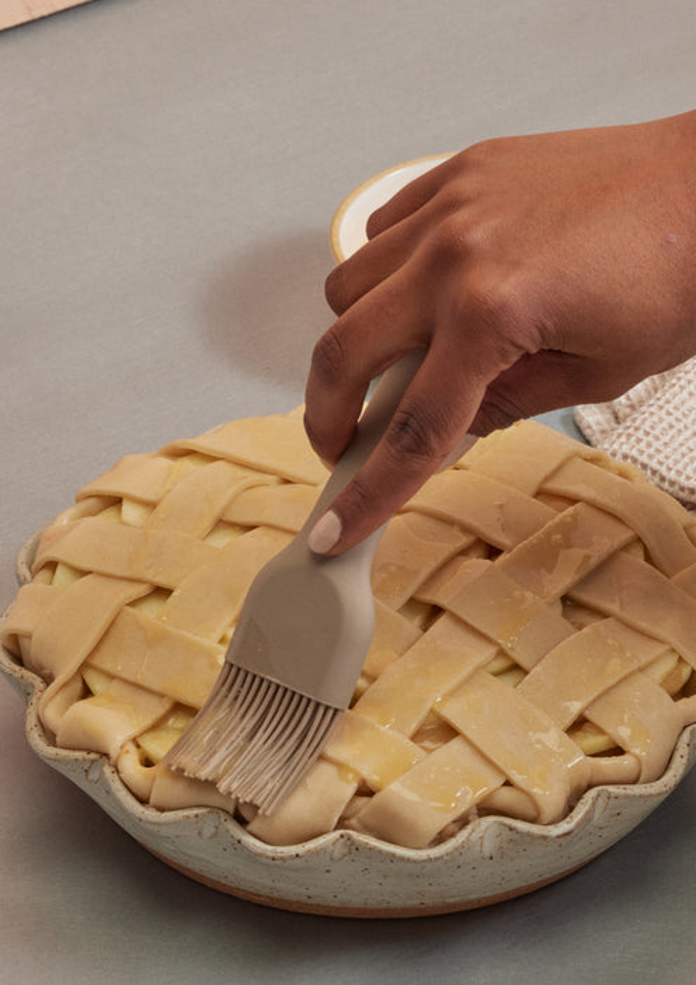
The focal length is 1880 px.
[request] the gray brush handle at column 320, row 590 further than 100 centimetres from cam
[reply] No.
[request] the pastry brush further than 100 centimetres from cam
[reply] No.
[request] the spot at pixel column 597, row 590 further than 80 centimetres from cam
[reply] No.
[request] the spot at pixel column 213, row 592 further than 100 centimetres from cam
[reply] No.
[request] the spot at pixel column 72, row 604 further than 20 centimetres from cam
[reply] Yes.
